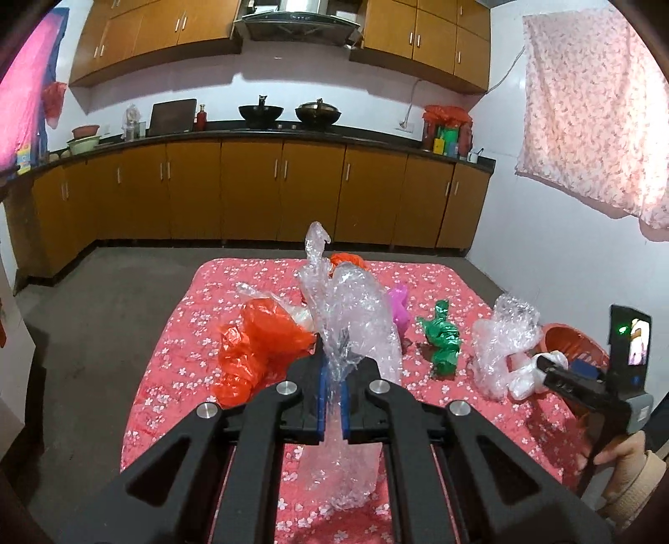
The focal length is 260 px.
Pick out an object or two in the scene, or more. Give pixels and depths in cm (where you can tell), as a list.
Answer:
- flowered tabletop (439, 276): 52.6 cm
- white bag (527, 377): 24.7 cm
- kitchen cabinets (251, 188): 147.4 cm
- orange basket (577, 339)

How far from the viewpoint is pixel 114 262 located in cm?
128.3

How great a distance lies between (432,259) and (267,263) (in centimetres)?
165.0

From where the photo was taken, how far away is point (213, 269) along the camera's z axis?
44.8 cm

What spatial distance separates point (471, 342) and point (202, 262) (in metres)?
1.52

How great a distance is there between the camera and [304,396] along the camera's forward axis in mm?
75

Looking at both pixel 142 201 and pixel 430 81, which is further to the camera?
pixel 430 81

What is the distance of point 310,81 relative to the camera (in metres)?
1.62

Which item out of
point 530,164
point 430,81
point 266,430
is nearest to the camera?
point 266,430

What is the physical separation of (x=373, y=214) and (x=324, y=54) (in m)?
1.41

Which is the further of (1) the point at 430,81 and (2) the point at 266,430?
(1) the point at 430,81

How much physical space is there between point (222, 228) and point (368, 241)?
1.00 metres

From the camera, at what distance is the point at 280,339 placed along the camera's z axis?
9.89 inches

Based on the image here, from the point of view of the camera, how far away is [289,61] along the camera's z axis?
1507 mm

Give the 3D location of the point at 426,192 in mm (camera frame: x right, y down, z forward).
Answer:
(643, -559, 1663)

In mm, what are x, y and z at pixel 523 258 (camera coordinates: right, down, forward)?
(1271, -94, 1399)

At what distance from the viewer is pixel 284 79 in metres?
1.58

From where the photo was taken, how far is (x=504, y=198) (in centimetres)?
154.9
